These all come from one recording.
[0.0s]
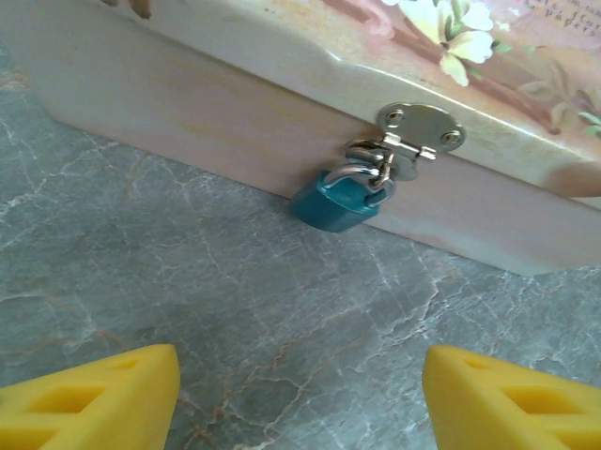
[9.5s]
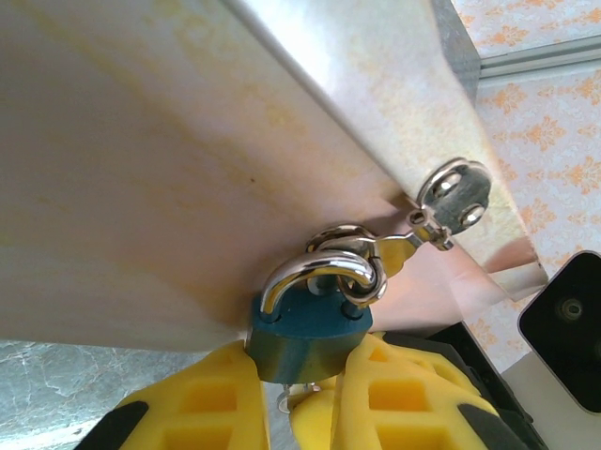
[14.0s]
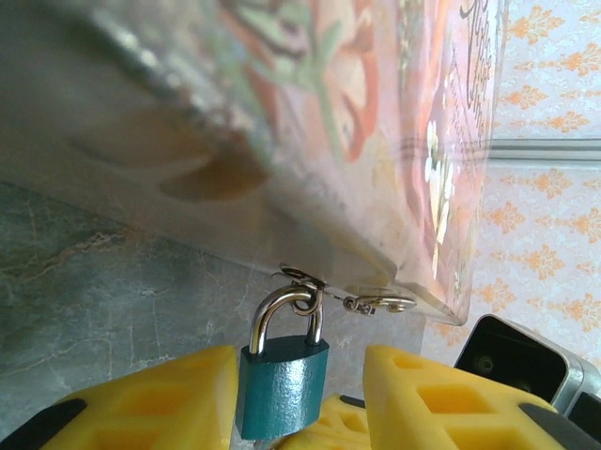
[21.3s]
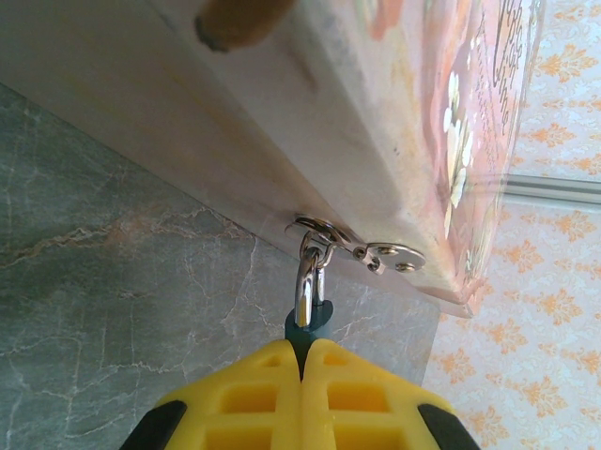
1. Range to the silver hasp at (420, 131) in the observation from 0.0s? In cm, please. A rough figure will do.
9
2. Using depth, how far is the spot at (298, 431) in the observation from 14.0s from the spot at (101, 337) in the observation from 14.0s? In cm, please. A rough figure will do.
6
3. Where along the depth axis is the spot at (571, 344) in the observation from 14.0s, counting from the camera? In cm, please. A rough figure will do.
56
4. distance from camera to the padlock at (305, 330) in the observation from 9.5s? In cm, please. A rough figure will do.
7
